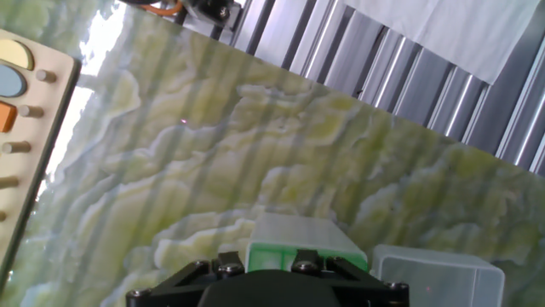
Input: Please tell me the depth of pixel <382, 34> as seen from the camera.
Options: 604 millimeters | 266 millimeters | 400 millimeters | 176 millimeters
Output: 400 millimeters
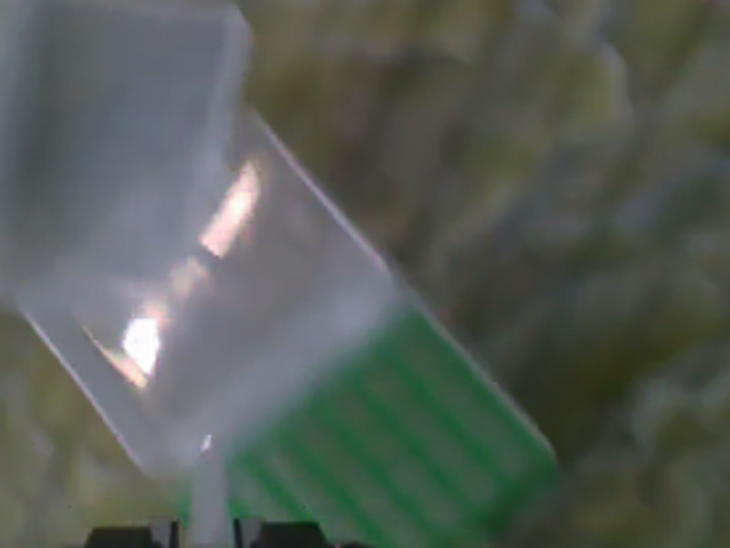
Input: Please tell me the depth of pixel <312, 1> as seen from the camera.
Options: 337 millimeters | 543 millimeters
Output: 543 millimeters
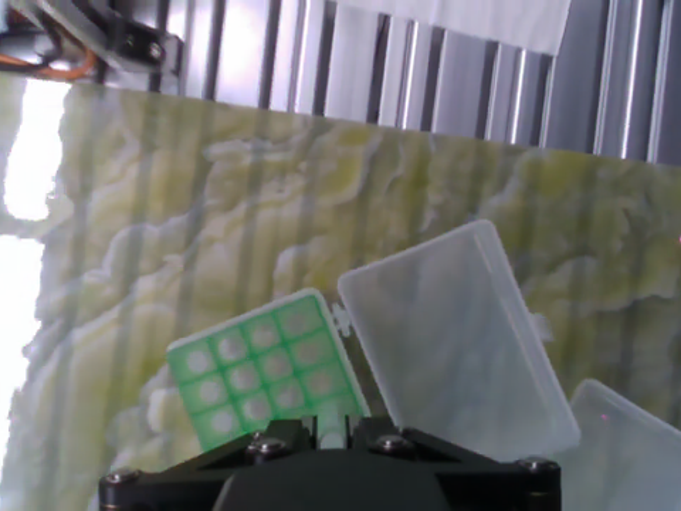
Input: Please tell me the depth of pixel <674, 154> as seen from the camera.
Options: 224 millimeters | 983 millimeters | 469 millimeters
Output: 469 millimeters
